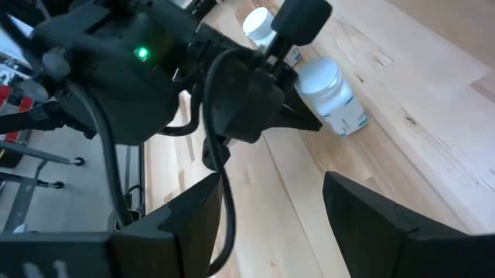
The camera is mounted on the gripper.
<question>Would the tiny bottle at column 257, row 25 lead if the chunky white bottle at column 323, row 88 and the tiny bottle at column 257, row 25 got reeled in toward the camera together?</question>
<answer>No.</answer>
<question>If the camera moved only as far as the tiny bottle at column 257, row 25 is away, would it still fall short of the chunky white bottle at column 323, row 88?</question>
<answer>No.</answer>
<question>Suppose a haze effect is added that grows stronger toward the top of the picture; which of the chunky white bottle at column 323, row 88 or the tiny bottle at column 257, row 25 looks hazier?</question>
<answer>The tiny bottle.</answer>
